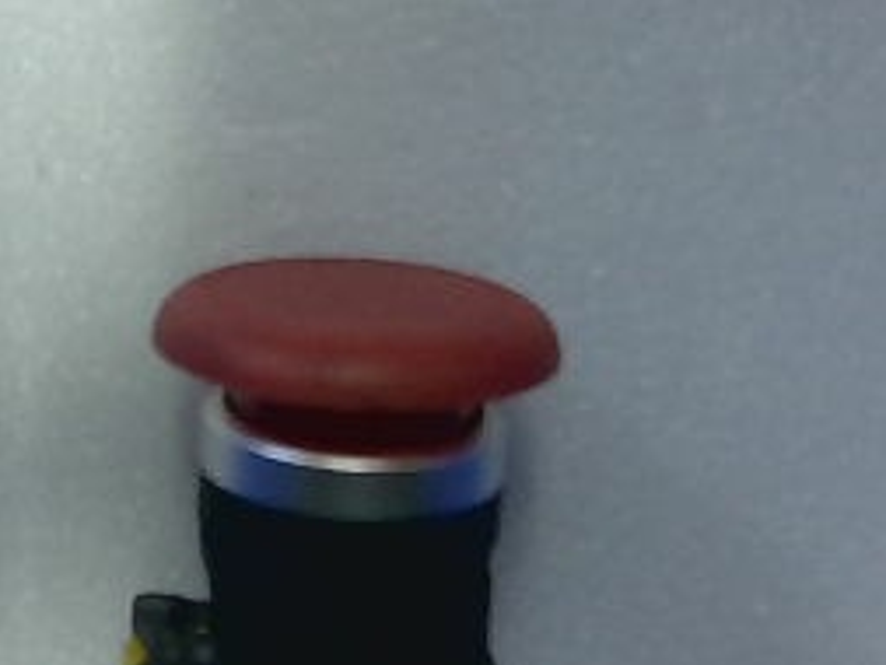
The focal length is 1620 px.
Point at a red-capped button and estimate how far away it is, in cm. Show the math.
Pixel: (348, 355)
Edges: (166, 355), (558, 355)
Size in pixels = 558 − 166 = 392 px
Actual size ≈ 3.6 cm
Distance from the camera = focal length × actual size ÷ size in pixels = 1620 × 3.6 ÷ 392 = 14.9 cm
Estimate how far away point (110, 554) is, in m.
0.180
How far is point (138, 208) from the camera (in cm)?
17.5
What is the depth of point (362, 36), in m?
0.172
